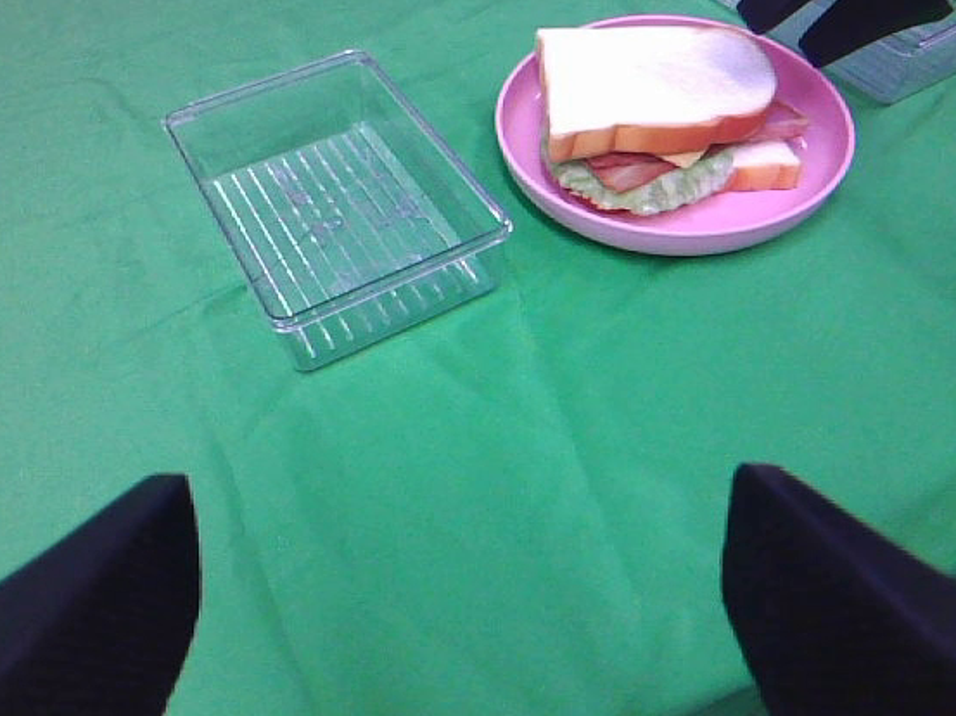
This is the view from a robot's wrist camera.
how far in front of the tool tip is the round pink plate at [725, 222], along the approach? About 372 mm, forward only.
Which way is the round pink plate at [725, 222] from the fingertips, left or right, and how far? About 158 mm right, I think.
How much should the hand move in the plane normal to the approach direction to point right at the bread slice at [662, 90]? That's 124 mm right and 13 mm up.
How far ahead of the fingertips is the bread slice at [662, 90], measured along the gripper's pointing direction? About 402 mm, forward only.
